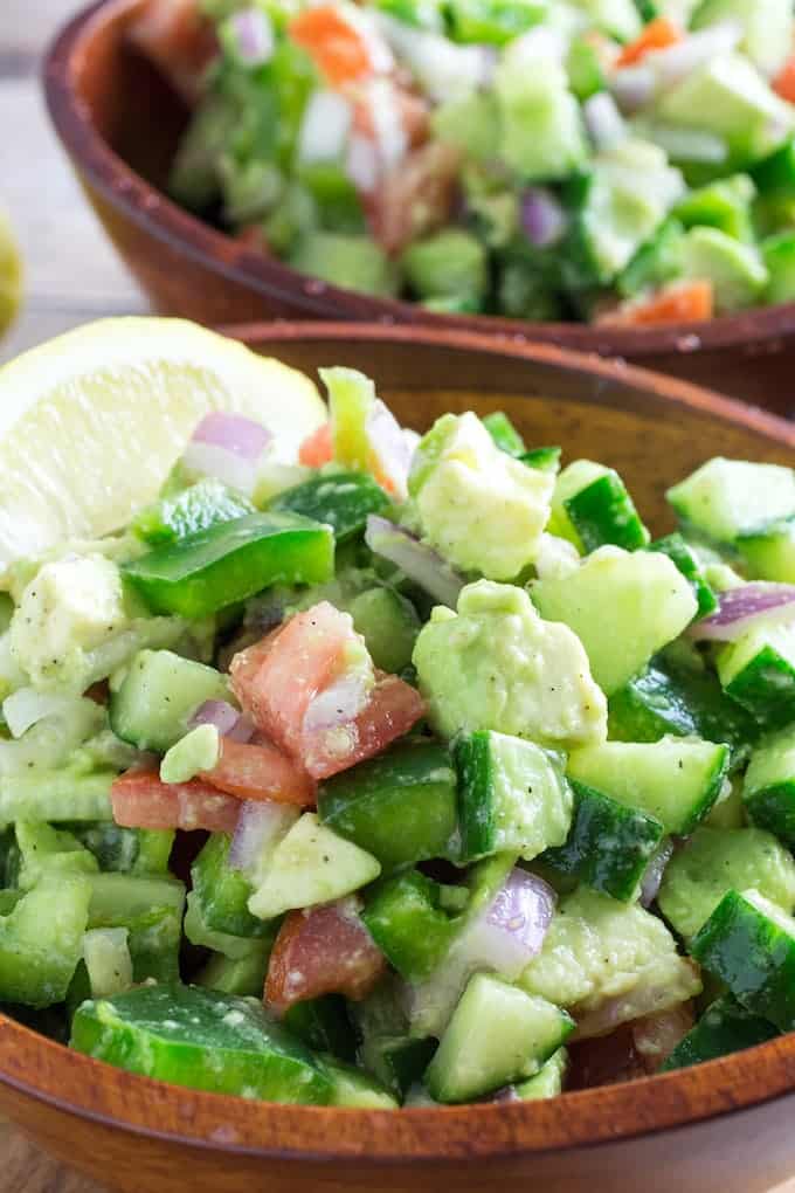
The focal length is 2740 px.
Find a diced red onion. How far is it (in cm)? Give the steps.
Pixel: (511, 925)
Edge pixels: (488, 967), (539, 878)
Apparent size = √((539 − 488)² + (967 − 878)²) = 103 px
Real size ≈ 1.2 cm
Distance from the camera = focal length × real size / apparent size = 2740 × 1.2 / 103 = 31.9 cm
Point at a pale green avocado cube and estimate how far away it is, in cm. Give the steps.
Pixel: (507, 670)
Edge pixels: (422, 631), (606, 721)
Apparent size = √((606 − 422)² + (721 − 631)²) = 205 px
Real size ≈ 2.6 cm
Distance from the camera = focal length × real size / apparent size = 2740 × 2.6 / 205 = 34.8 cm
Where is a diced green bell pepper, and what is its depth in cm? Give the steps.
Pixel: (233, 563)
Edge pixels: (132, 585), (332, 539)
Apparent size = √((332 − 132)² + (585 − 539)²) = 205 px
Real size ≈ 2.7 cm
Distance from the camera = focal length × real size / apparent size = 2740 × 2.7 / 205 = 36.1 cm
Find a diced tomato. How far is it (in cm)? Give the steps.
Pixel: (294, 673)
Edge pixels: (258, 728), (332, 605)
Apparent size = √((332 − 258)² + (728 − 605)²) = 144 px
Real size ≈ 1.8 cm
Distance from the camera = focal length × real size / apparent size = 2740 × 1.8 / 144 = 34.2 cm
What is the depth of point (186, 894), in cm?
34.5
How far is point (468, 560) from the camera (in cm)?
35.9
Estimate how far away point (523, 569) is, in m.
0.36
